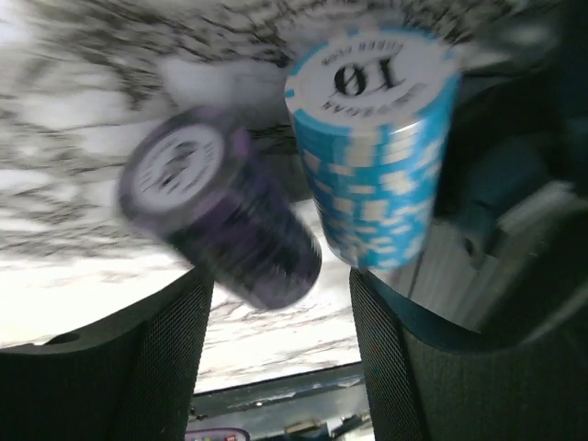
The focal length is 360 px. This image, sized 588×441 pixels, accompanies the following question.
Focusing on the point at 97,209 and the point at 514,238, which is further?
the point at 97,209

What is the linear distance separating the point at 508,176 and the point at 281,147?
0.069 m

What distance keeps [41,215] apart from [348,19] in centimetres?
11.8

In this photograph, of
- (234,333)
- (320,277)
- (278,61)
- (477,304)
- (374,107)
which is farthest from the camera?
(234,333)

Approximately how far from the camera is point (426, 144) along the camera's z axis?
7.8cm

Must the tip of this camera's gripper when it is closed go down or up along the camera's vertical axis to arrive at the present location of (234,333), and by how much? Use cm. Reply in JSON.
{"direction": "down", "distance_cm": 6.1}

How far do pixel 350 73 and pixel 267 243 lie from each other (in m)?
0.050

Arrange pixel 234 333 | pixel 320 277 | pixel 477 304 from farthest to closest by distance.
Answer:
pixel 234 333 > pixel 320 277 > pixel 477 304

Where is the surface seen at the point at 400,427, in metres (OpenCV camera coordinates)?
(0.024, 0.046, 0.082)

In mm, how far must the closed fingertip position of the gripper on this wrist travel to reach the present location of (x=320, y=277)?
70

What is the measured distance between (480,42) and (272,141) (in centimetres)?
7.0

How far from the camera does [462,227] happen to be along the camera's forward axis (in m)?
0.113

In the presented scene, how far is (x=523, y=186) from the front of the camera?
92 mm

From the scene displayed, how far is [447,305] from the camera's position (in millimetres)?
139

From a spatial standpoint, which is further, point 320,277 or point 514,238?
point 320,277

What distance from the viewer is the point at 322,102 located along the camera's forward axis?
0.262 ft

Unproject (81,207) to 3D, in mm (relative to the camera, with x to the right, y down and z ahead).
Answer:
(-76, -6, 125)

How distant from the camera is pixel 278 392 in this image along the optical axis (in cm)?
48.2

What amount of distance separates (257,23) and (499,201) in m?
0.078

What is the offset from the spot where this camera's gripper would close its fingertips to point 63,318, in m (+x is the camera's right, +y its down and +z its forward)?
(-0.116, 0.030, 0.038)

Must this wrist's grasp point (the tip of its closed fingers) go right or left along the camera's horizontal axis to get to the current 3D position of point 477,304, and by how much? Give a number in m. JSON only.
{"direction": "right", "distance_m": 0.071}

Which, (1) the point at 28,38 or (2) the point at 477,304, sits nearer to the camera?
(1) the point at 28,38

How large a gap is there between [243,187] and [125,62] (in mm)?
42

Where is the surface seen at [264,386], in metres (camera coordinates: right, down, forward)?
(-0.041, 0.199, 0.443)

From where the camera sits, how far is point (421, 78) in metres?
0.075

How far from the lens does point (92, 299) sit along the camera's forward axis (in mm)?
178

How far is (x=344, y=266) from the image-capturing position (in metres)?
0.211
